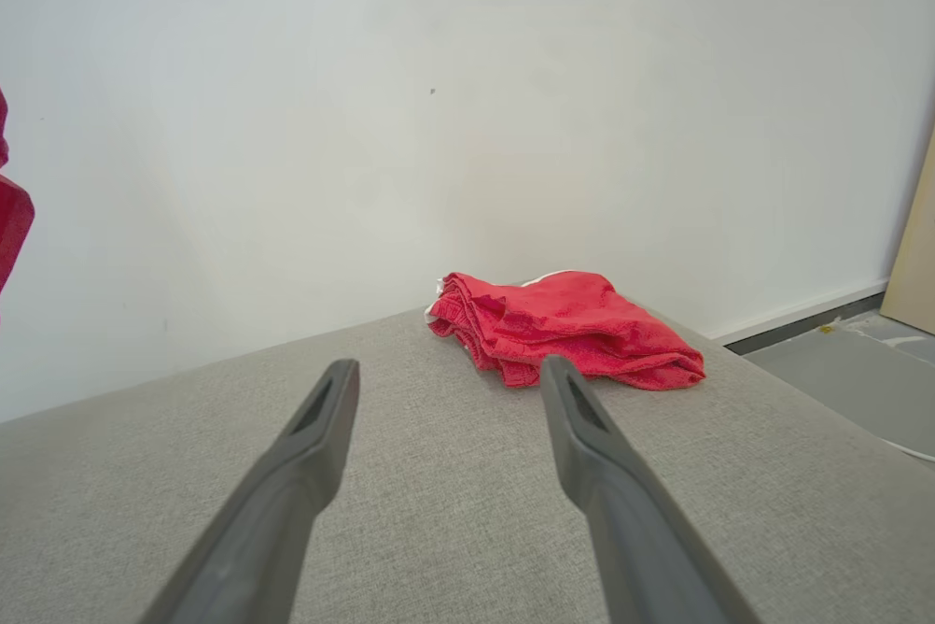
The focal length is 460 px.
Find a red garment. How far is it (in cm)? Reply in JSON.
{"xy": [563, 316], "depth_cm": 31.6}
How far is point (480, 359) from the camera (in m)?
0.326
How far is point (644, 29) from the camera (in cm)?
57.5
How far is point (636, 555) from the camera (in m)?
0.068
